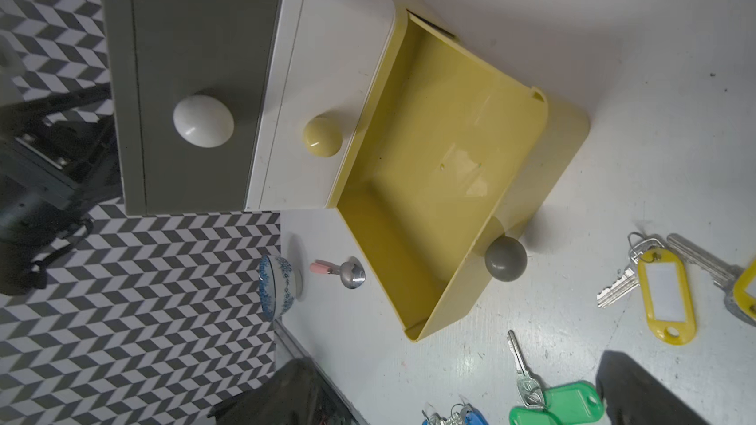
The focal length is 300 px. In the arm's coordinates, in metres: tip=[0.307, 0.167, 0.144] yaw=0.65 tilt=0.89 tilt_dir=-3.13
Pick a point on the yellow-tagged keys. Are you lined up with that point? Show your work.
Yellow-tagged keys: pixel (667, 291)
Spot straight below the gripper: (583, 280)
Error right in the picture ≈ 0.042 m
Error up in the picture ≈ 0.004 m
Picture right, in the arm's axes = (cos(yaw), sin(yaw)) = (cos(0.65), sin(0.65)) = (0.796, 0.605)
Picture up, in the arm's axes = (-sin(yaw), cos(yaw)) = (-0.605, 0.796)
Move = error right · picture right + error up · picture up = 0.042 · (0.796, 0.605) + 0.004 · (-0.605, 0.796) = (0.031, 0.029) m
Target = tip + move = (0.307, 0.167) + (0.031, 0.029) = (0.338, 0.196) m
Distance to move = √(0.031² + 0.029²) = 0.042 m
Lined up (within 0.02 m)? 0.042 ≥ 0.02, so no
